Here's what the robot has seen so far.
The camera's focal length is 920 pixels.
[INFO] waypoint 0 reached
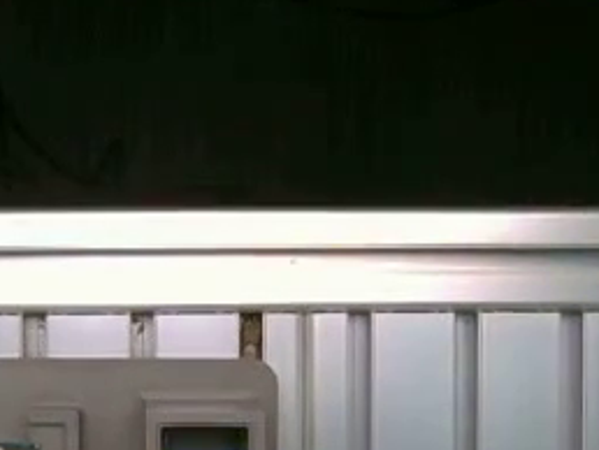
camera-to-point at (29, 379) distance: 316 millimetres.
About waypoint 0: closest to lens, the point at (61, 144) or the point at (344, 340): The point at (344, 340).
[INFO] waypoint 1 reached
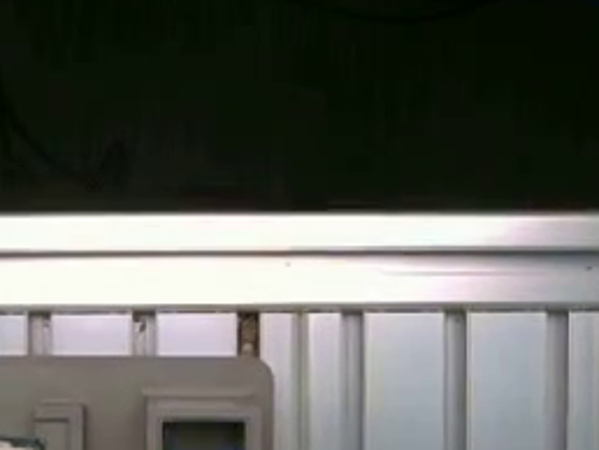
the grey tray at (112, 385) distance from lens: 333 millimetres.
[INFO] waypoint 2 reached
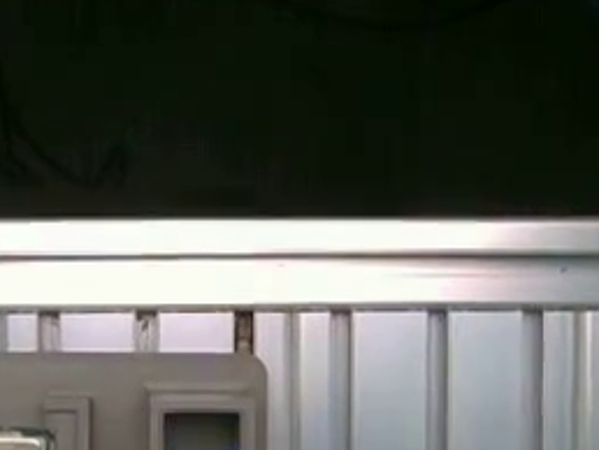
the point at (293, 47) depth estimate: 1240 millimetres.
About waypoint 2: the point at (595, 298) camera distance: 397 millimetres.
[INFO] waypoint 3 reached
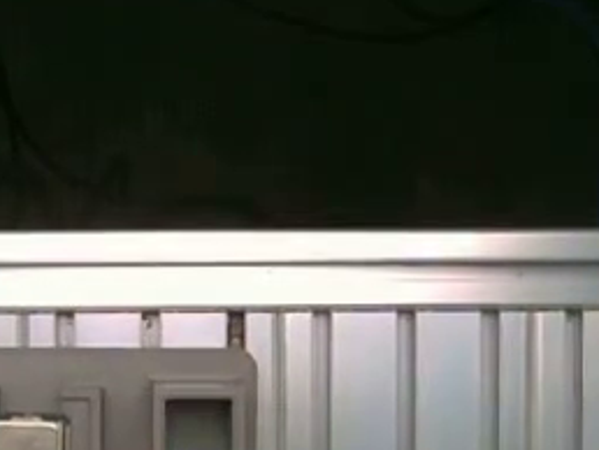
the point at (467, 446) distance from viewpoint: 439 millimetres.
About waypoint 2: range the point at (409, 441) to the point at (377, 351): 40 millimetres.
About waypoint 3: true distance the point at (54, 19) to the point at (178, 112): 209 millimetres.
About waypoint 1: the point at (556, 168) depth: 1260 millimetres.
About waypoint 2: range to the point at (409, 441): 383 millimetres.
